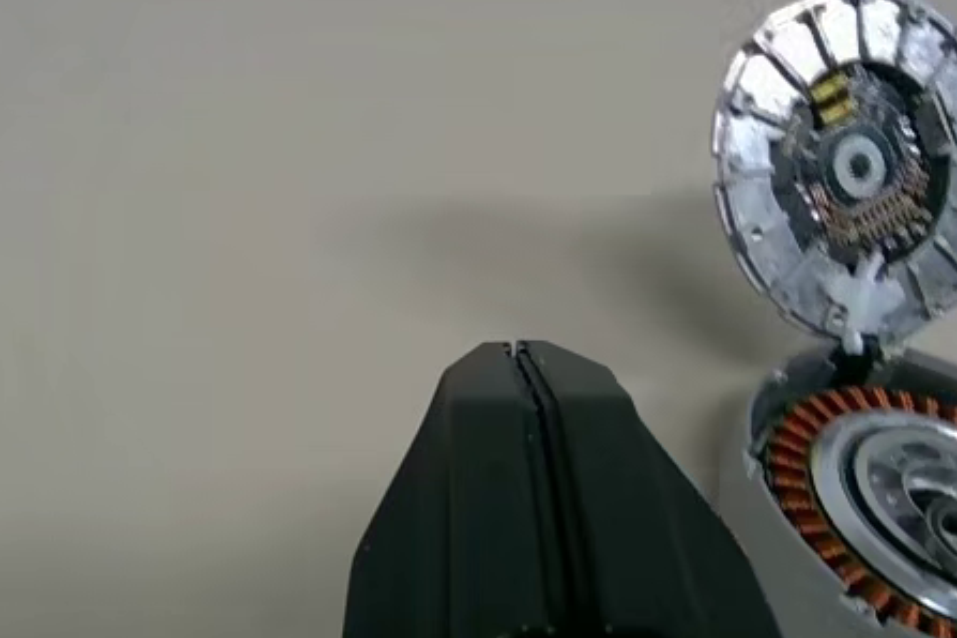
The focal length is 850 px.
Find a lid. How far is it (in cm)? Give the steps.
Pixel: (866, 159)
Edge pixels: (790, 6), (928, 317)
Apparent span = sqrt((928 - 790)**2 + (317 - 6)**2) = 340 px
True span ~ 8.6 cm
Depth = focal length * true span / apparent span = 850 * 8.6 / 340 = 21.5 cm
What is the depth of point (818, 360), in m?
0.207
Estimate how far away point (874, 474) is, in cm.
17.9
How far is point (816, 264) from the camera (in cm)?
20.9
